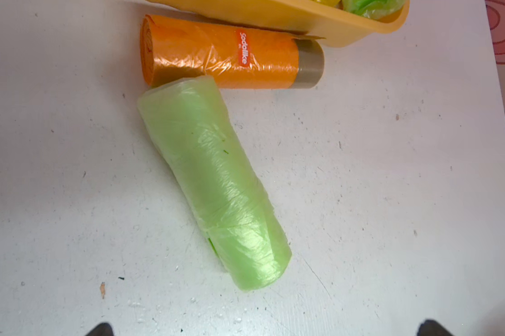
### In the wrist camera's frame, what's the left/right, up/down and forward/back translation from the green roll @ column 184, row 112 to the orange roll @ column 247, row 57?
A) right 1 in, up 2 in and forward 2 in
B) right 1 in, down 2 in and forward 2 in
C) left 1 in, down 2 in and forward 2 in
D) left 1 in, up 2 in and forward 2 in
A

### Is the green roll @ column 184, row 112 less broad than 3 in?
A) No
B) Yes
B

